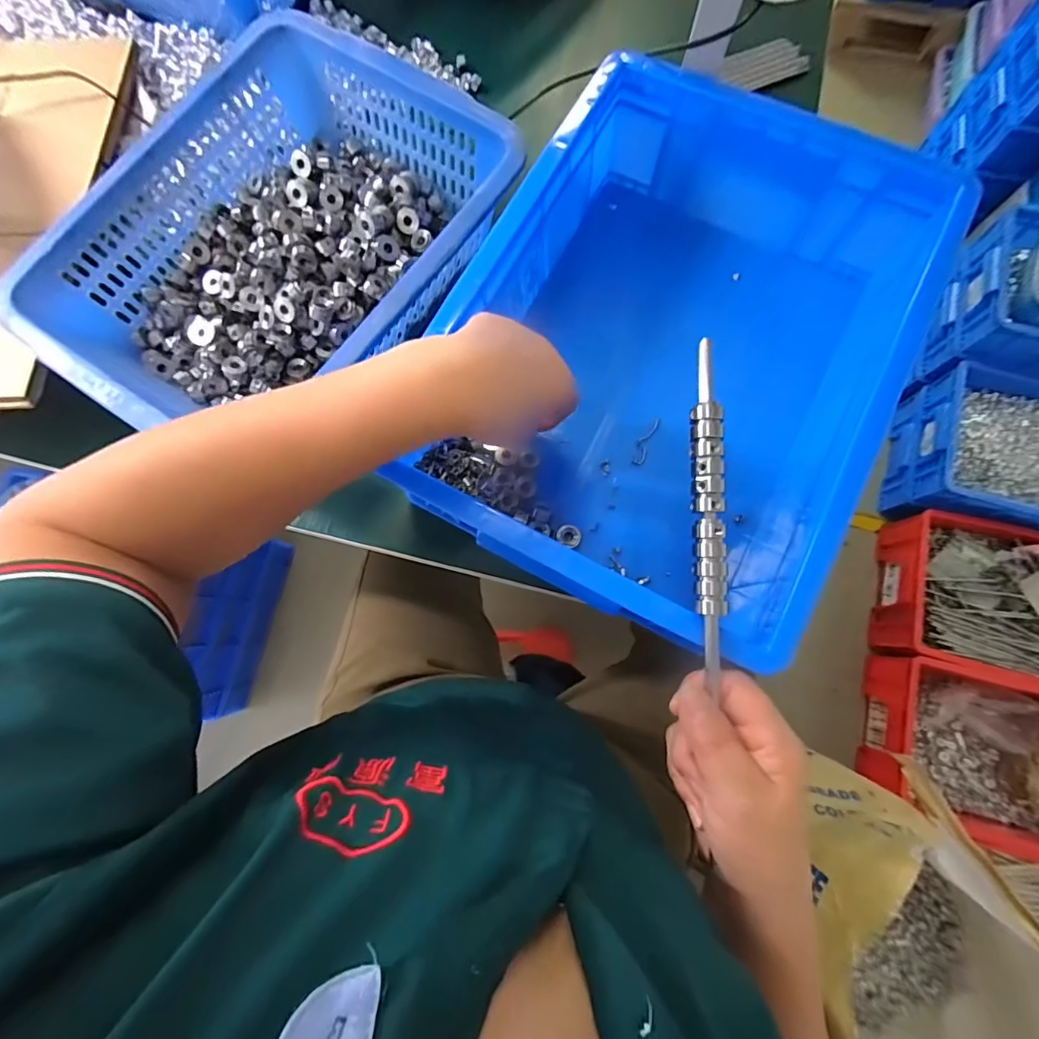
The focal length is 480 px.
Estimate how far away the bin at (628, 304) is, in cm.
38.7
